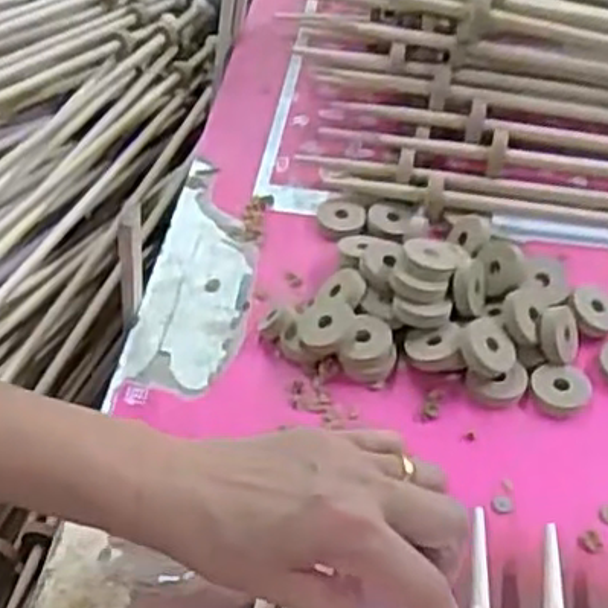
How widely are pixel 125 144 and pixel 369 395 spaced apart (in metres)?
0.455

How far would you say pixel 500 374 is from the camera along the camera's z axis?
54.2 cm

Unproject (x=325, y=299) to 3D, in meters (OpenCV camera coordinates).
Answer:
(0.013, -0.002, 0.573)

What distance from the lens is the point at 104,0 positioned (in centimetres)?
92.1

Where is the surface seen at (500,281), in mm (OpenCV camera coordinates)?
(122, -13, 577)

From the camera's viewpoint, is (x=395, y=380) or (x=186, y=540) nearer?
(x=186, y=540)

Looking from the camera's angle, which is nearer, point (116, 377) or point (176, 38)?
point (116, 377)

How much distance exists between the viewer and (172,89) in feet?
3.019

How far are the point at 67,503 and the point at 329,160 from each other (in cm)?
39.6

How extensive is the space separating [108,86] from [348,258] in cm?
41.3

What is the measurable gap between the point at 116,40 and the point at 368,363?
0.509 m

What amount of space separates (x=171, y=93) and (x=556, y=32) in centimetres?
39.2

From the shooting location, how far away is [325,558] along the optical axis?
1.204ft

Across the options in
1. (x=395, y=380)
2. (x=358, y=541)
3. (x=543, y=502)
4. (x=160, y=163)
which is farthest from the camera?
(x=160, y=163)

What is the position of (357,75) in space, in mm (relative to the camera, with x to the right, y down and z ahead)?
(40, -175, 722)

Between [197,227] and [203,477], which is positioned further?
[197,227]

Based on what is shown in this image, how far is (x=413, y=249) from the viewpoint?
573 mm

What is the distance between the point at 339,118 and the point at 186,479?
1.400 ft

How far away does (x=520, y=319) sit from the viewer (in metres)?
0.558

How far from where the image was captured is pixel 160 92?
91.7 cm

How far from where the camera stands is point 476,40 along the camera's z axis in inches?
26.02

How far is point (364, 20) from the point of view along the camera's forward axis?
74.6 centimetres

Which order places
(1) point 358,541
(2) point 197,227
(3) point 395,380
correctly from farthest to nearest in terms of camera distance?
(2) point 197,227
(3) point 395,380
(1) point 358,541
